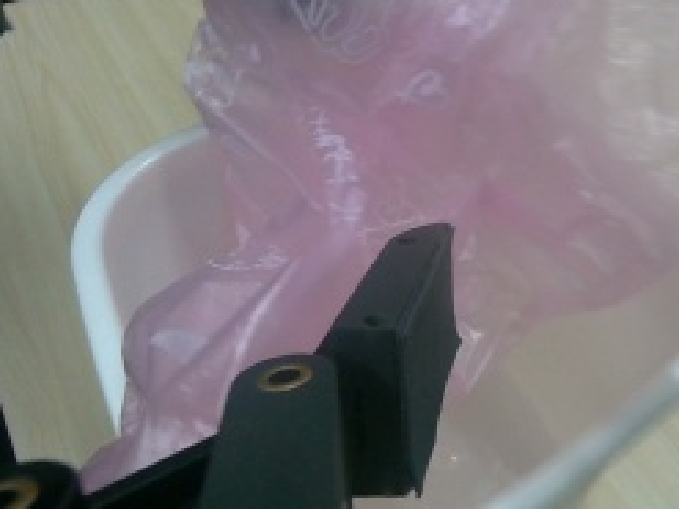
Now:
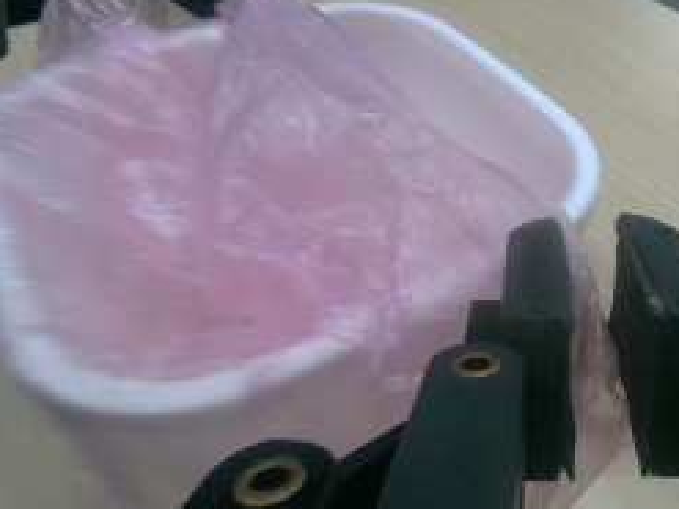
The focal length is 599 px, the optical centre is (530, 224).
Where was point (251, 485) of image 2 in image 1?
on the gripper
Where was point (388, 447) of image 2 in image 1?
on the gripper
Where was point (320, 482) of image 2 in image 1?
on the gripper
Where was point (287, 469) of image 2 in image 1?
on the gripper
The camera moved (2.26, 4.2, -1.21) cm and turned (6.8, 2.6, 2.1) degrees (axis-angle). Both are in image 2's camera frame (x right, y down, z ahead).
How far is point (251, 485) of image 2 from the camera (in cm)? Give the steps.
Match in image 1: it moves with the camera, so can't triangulate
Estimated depth: about 5.7 cm
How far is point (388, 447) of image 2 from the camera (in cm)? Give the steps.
Match in image 1: it moves with the camera, so can't triangulate
Estimated depth: about 6.6 cm
